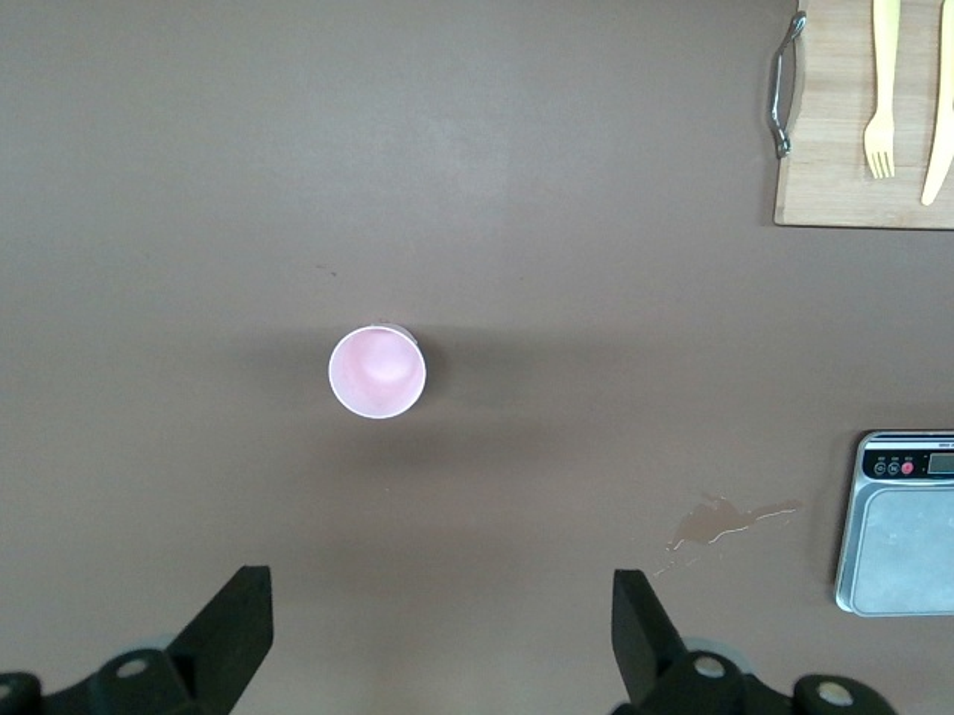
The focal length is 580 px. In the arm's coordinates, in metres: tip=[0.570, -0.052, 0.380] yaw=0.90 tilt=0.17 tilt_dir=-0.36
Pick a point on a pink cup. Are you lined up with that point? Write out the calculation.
Pink cup: at (376, 365)
Going straight down, the gripper lands at: (449, 328)
Offset right in the image ~ -0.069 m
Offset up in the image ~ -0.032 m
Image right, in the arm's axes = (cos(yaw), sin(yaw)) = (cos(0.90), sin(0.90)) = (0.622, 0.783)
Image up, in the arm's axes = (-sin(yaw), cos(yaw)) = (-0.783, 0.622)
Move = offset right * image right + offset up * image up = -0.069 * (0.622, 0.783) + (-0.032) * (-0.783, 0.622) = (-0.018, -0.074) m
Goal = tip + move = (0.570, -0.052) + (-0.018, -0.074) = (0.552, -0.126) m
Length of the move = sqrt((-0.018)**2 + (-0.074)**2) = 0.076 m
Lined up (within 0.02 m)? 0.076 >= 0.02, so no
